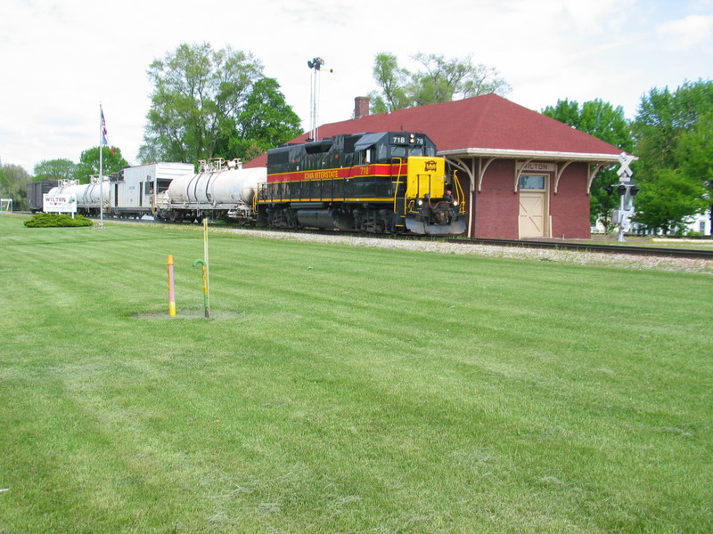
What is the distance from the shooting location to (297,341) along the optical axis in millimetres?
7879

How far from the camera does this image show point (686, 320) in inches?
357

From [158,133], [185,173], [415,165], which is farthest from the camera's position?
[158,133]

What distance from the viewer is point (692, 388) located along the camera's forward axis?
5.90 meters

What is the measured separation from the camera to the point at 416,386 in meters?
6.00

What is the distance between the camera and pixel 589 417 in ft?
17.0

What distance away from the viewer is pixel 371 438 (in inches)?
188

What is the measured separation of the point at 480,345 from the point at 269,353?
245 cm

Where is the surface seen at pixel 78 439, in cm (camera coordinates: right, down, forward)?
(-204, 127, 478)

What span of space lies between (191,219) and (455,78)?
40411mm

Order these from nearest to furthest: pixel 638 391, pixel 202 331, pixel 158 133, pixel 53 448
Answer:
pixel 53 448 < pixel 638 391 < pixel 202 331 < pixel 158 133

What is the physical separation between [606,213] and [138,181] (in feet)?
125

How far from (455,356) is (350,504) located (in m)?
3.50

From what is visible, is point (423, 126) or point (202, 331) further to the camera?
point (423, 126)

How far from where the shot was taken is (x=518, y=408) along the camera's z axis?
5395 mm

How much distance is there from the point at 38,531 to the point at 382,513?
1882 mm

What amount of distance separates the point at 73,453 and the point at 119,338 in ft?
12.4

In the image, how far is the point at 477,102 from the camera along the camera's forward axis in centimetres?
3388

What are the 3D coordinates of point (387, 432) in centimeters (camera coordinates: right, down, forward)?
(23, 125, 491)

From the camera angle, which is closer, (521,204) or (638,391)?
(638,391)

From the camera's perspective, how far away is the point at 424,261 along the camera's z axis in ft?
57.2

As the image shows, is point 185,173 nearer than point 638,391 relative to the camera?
No

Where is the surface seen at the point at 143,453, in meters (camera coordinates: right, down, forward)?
(-1.48, 1.30, 4.52)
